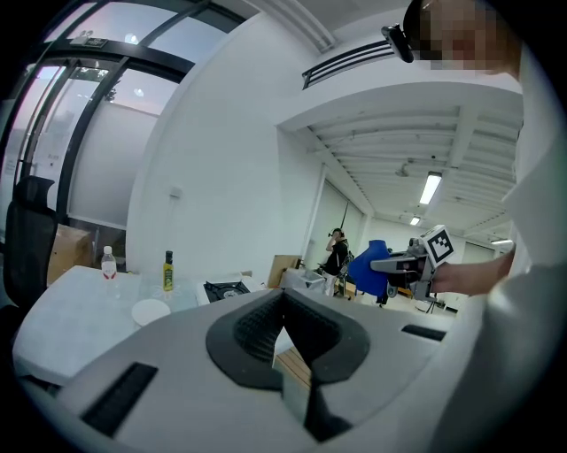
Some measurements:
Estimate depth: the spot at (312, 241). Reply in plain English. About 2.69 meters from the camera.
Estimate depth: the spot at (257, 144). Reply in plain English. About 1.39 meters from the camera.
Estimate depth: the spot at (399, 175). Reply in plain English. About 1.40 meters from the camera.
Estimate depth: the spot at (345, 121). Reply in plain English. About 1.39 meters from the camera.
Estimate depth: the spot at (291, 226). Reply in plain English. About 2.01 meters from the camera.
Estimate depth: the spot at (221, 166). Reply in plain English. About 1.19 meters from the camera.
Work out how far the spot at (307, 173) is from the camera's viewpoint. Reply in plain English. It's about 2.04 meters away.
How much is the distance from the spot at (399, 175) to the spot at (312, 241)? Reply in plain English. 1.90 meters or so.
